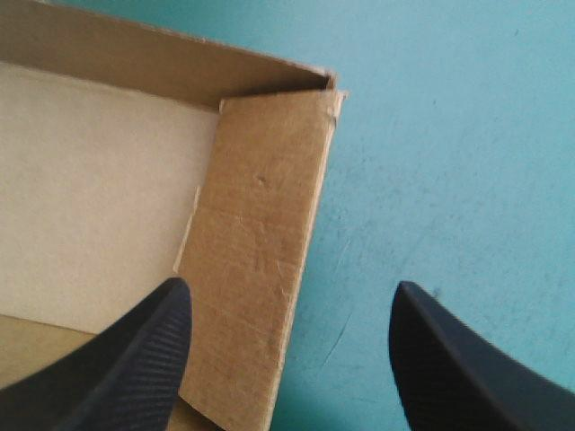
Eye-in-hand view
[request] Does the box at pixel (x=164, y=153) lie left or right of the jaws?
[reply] left
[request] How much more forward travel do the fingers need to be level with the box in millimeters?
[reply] 204 mm
